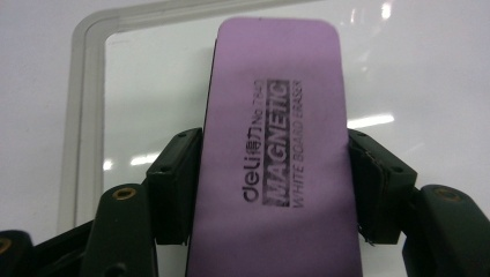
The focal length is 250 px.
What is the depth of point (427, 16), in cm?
14.0
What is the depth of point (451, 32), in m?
0.136
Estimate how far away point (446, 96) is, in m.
0.122
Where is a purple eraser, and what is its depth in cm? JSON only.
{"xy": [276, 223], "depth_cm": 7.5}
